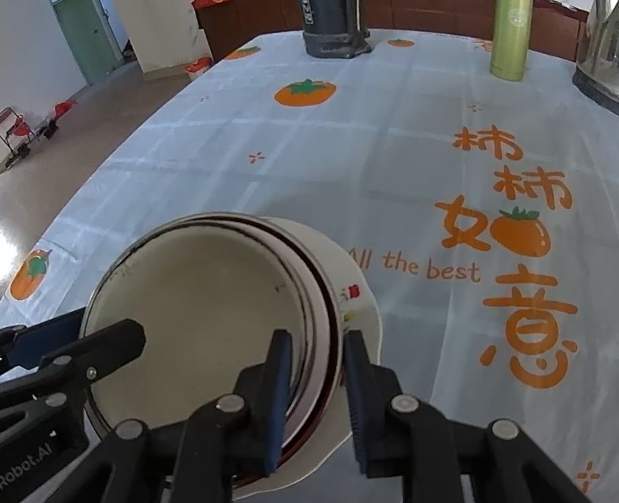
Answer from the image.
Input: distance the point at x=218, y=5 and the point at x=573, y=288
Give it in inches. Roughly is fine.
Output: 109 in
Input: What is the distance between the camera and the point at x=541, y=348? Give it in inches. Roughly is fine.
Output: 7 in
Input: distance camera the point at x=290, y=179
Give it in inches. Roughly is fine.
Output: 12 in
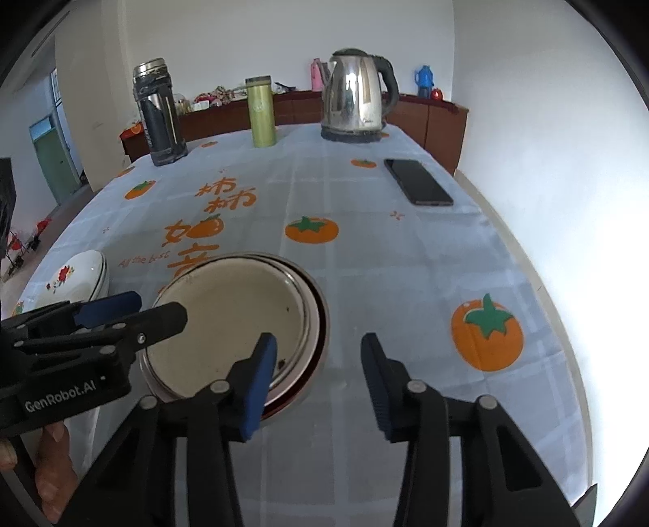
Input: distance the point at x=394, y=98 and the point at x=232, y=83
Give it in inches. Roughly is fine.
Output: 91 in
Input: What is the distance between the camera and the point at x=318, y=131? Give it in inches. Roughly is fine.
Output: 24 in
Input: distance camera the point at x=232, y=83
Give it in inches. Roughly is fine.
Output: 73 in
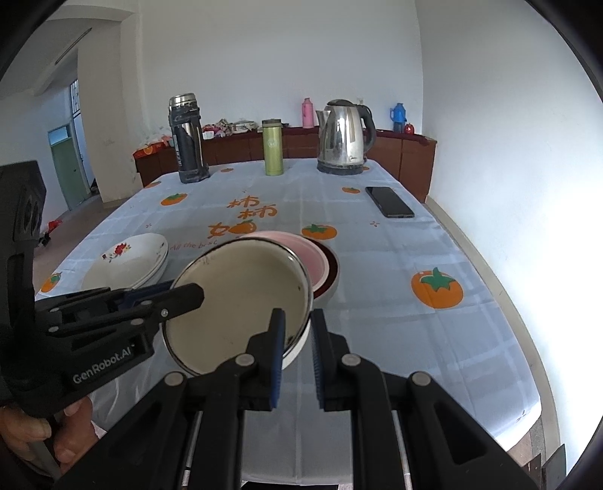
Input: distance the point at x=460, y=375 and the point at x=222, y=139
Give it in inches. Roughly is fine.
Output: 103 in
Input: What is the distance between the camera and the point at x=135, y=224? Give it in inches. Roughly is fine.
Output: 20 in
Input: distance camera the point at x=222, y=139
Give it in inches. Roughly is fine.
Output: 85 in
